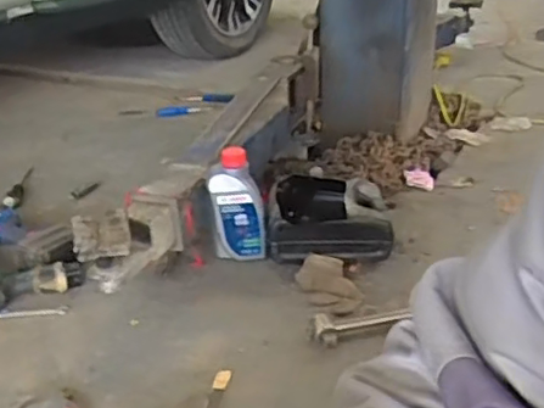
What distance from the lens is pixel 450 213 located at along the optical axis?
61.71 inches

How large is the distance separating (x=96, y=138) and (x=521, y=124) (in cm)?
119.3

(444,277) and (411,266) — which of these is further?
(411,266)

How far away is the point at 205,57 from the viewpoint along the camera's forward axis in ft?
9.10

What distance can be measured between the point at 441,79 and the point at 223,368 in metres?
1.61

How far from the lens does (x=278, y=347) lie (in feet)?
3.85

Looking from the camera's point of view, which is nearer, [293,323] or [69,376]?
[69,376]

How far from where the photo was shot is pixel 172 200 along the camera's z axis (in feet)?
4.24

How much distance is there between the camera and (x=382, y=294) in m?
1.30

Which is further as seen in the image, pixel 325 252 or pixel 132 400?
pixel 325 252

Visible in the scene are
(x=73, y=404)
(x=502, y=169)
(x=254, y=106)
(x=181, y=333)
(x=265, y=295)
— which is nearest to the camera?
(x=73, y=404)

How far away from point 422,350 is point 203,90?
2.24 metres

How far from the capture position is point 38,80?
8.166 ft

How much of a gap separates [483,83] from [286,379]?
1671 millimetres

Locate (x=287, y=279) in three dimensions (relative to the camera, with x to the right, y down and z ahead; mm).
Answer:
(28, 140, 1350)

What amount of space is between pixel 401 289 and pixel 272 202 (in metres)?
0.31

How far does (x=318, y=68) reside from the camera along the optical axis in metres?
1.85

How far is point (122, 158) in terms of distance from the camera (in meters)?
1.93

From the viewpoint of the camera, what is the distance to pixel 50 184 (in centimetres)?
175.5

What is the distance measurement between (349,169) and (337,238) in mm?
376

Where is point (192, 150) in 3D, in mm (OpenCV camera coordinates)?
(-165, -111, 1493)

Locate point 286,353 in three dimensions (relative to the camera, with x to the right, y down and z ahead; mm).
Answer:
(22, 239, 1161)

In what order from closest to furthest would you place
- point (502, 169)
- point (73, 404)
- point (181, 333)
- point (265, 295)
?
1. point (73, 404)
2. point (181, 333)
3. point (265, 295)
4. point (502, 169)
